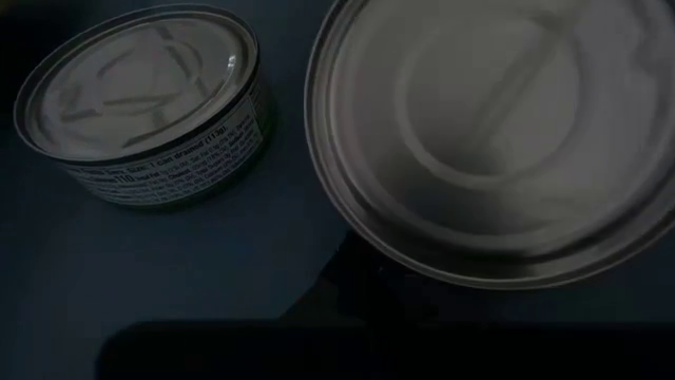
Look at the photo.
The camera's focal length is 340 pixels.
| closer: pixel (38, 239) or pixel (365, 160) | pixel (365, 160) |
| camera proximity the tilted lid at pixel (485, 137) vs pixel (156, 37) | the tilted lid at pixel (485, 137) |
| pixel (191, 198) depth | 12.1 centimeters |
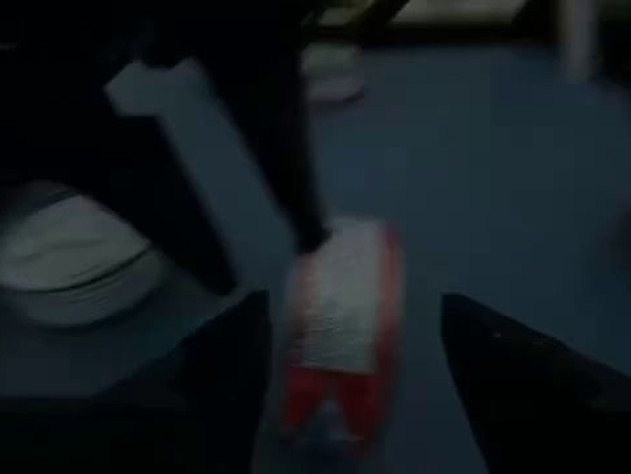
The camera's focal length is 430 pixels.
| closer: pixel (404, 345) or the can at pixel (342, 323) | the can at pixel (342, 323) |
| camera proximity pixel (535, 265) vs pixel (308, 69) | pixel (535, 265) |
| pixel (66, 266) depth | 20.4 centimeters |
